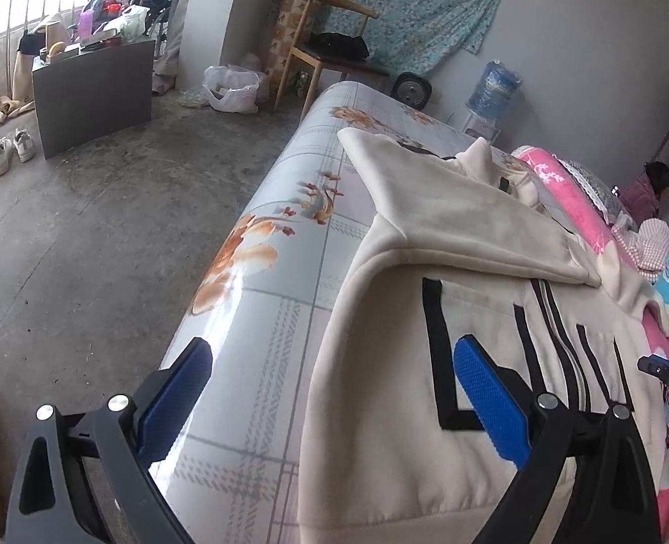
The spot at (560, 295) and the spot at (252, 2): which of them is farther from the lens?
spot at (252, 2)
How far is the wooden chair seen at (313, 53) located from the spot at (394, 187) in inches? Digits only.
47.7
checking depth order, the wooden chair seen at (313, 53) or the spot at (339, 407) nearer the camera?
spot at (339, 407)
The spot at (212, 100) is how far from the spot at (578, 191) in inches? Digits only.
62.2
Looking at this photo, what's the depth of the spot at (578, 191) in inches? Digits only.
24.9
